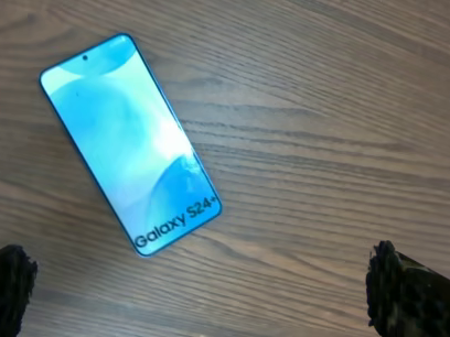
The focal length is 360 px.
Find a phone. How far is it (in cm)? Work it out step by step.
Location: (102, 88)
Endpoints: (81, 52), (183, 235)
Size in the image = √((183 − 81)² + (235 − 52)²) = 210 px
Physical size ≈ 15.9 cm
Distance = focal length × physical size / size in the image = 360 × 15.9 / 210 = 27.3 cm
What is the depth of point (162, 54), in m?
0.285
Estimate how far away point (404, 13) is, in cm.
32.5
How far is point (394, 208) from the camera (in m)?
0.326
